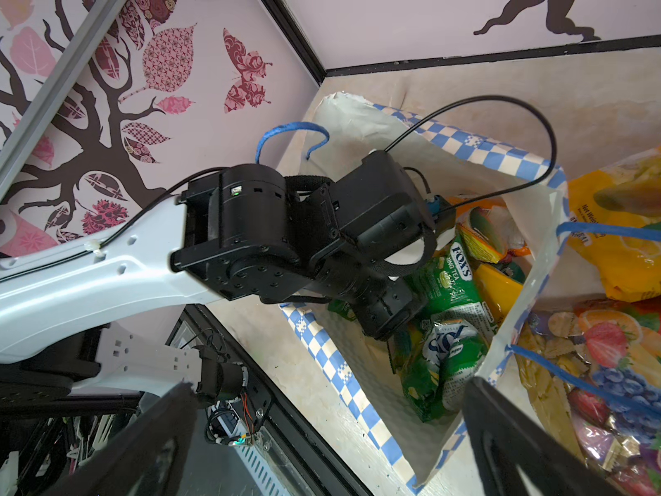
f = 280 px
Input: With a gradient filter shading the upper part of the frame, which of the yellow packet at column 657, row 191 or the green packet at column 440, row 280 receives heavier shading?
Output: The yellow packet
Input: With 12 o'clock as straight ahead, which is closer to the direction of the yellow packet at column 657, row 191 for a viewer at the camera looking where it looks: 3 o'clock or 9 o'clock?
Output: 3 o'clock
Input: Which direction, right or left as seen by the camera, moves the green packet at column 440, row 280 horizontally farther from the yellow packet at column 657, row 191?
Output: Left
